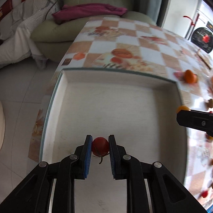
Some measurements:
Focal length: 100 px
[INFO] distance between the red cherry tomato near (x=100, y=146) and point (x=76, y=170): 5 cm.
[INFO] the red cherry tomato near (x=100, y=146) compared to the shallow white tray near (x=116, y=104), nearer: The red cherry tomato.
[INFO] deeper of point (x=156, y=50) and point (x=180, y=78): Point (x=156, y=50).
